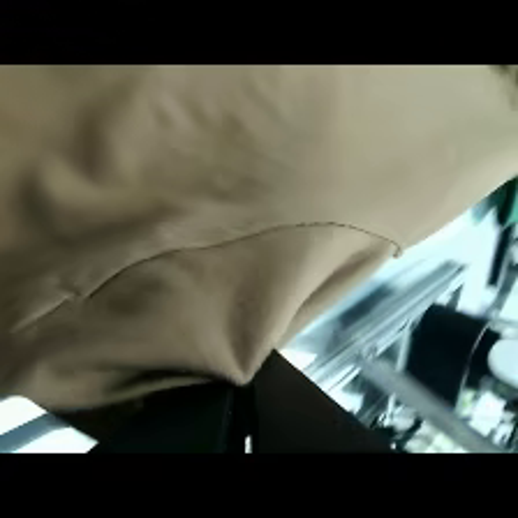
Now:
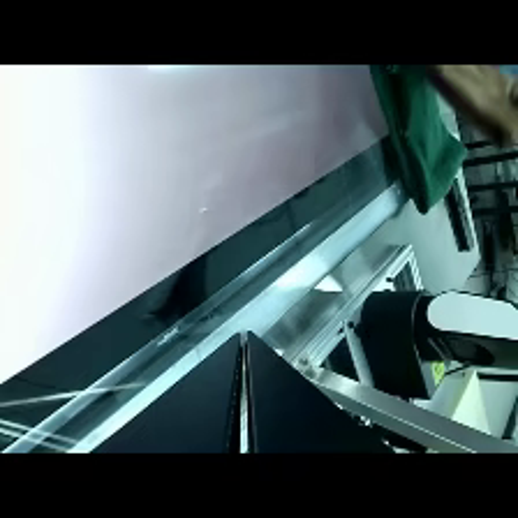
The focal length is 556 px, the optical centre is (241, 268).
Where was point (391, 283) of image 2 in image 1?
[449, 297]
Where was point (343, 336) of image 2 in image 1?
[402, 334]
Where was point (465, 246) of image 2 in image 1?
[494, 284]
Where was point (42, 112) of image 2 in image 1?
out of view
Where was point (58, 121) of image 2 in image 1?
out of view
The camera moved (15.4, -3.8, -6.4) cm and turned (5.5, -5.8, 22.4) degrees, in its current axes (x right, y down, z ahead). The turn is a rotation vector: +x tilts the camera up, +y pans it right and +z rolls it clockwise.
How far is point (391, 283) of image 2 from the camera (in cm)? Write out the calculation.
In image 1: (449, 297)
Lens distortion: small
Corrected for the turn = (449, 297) rotated by (-5.5, 5.8, -22.4) degrees = (521, 255)
Parallax in x = 521 - 391 = 130 px
Pixels from centre = 521 - 241 = 280 px
Depth = (focal length * move right - pixels from centre * move ahead) / parallax = (556 * 15.4 - 280 * (-6.4)) / 130 = (8562.4 - (-1792)) / 130 = 10354.4 / 130 = 79.6 cm
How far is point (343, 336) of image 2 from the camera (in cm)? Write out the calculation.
In image 1: (402, 334)
Lens distortion: small
Corrected for the turn = (402, 334) rotated by (-5.5, 5.8, -22.4) degrees = (490, 310)
Parallax in x = 490 - 343 = 147 px
Pixels from centre = 490 - 241 = 249 px
Depth = (focal length * move right - pixels from centre * move ahead) / parallax = (556 * 15.4 - 249 * (-6.4)) / 147 = (8562.4 - (-1593.6)) / 147 = 10156 / 147 = 69.1 cm
